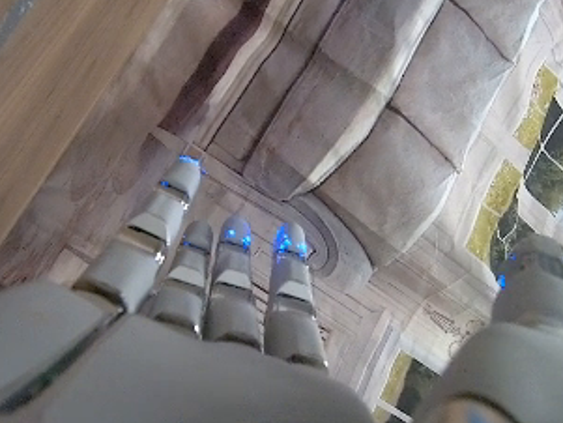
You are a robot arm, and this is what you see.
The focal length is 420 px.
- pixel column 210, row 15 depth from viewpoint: 57.8 centimetres
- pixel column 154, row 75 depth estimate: 55.6 centimetres
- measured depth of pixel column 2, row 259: 52.5 centimetres
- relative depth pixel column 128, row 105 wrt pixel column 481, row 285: -8.3 centimetres
